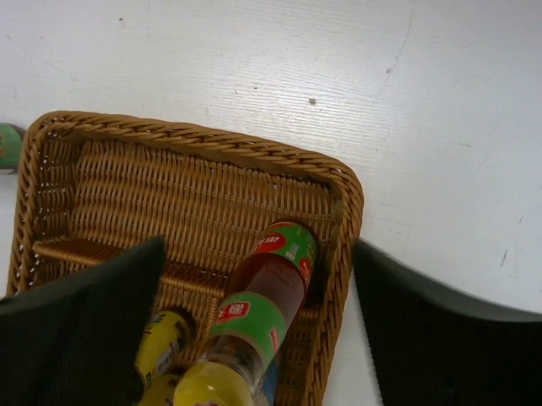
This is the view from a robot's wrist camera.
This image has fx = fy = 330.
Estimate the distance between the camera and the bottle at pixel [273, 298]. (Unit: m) 0.187 meters
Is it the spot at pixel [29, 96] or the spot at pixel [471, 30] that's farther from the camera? the spot at pixel [29, 96]
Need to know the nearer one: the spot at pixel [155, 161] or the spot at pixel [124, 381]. the spot at pixel [124, 381]
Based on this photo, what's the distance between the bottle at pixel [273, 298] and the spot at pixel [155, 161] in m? 0.206 meters
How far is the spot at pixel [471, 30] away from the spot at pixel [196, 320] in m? 0.376 meters
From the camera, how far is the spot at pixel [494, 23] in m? 0.289 meters
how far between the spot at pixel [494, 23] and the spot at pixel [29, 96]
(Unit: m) 0.455 meters
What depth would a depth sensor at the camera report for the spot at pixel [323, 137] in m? 0.313 meters
